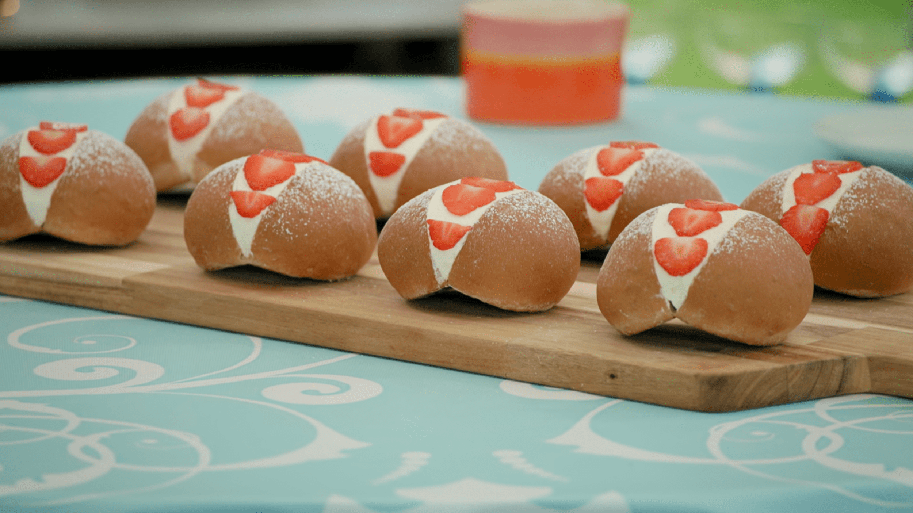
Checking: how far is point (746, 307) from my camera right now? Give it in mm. 623
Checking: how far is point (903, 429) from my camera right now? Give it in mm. 594
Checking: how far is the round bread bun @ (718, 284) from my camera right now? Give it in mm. 623
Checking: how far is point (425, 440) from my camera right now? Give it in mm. 576
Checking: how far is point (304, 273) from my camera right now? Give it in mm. 712
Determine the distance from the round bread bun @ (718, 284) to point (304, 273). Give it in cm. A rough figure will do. 20
